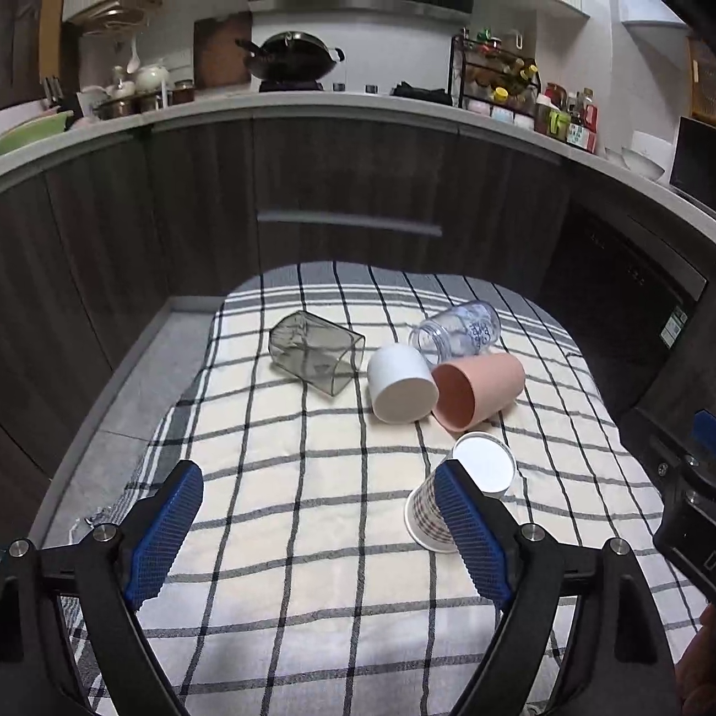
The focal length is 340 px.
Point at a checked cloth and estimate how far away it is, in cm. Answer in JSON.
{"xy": [299, 495], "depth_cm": 28.9}
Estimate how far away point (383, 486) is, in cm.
29.8
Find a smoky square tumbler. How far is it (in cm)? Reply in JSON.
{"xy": [316, 352], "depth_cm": 35.0}
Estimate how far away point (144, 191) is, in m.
0.906
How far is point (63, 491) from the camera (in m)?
0.696
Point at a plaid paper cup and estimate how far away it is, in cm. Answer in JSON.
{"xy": [484, 462], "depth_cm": 21.2}
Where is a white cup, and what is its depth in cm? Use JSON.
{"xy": [402, 382], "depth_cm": 31.2}
